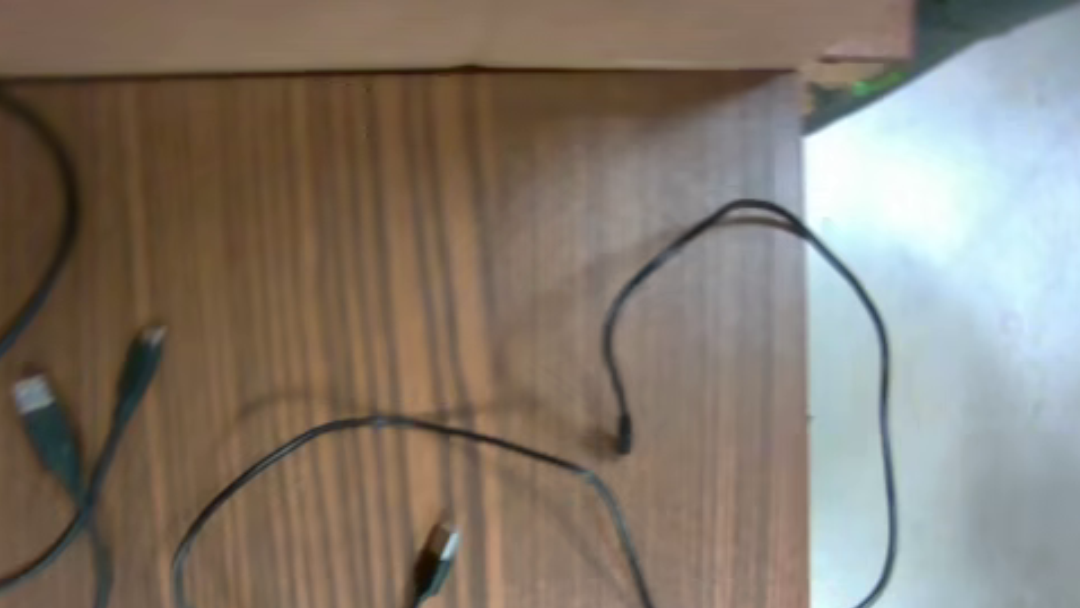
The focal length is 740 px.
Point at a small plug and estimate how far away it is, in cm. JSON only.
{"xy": [437, 554], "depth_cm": 31.4}
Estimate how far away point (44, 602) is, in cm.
30.5
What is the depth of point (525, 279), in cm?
31.3
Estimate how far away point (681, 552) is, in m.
0.324
